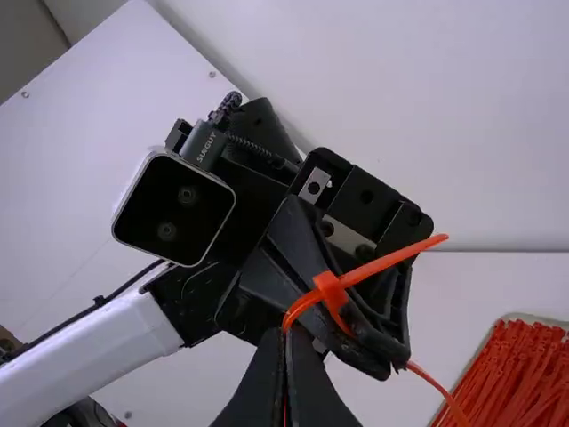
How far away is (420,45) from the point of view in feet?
1.615

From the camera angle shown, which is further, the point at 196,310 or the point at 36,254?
the point at 36,254

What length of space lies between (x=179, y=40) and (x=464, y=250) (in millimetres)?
866

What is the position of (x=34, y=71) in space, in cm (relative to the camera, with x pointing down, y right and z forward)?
(-80.3, -138.3, 189.8)

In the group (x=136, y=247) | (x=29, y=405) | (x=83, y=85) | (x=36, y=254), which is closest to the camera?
(x=136, y=247)

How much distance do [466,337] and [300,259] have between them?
1.913 feet

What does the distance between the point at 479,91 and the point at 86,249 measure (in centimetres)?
82.7

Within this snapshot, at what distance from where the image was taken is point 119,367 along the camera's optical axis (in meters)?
0.265

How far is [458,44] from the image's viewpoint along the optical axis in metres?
0.452

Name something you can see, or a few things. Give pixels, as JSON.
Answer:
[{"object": "tie", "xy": [328, 286]}]

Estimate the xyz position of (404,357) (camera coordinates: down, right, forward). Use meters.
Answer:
(0.037, 0.031, 0.091)

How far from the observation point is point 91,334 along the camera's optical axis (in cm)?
26.1

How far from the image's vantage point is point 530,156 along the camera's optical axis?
1.636ft

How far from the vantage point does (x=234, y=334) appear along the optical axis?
0.546 ft

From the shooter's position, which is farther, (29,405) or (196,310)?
(29,405)

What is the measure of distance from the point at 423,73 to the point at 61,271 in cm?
82.7

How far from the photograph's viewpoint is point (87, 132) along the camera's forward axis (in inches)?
32.02

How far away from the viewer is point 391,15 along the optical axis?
19.24 inches
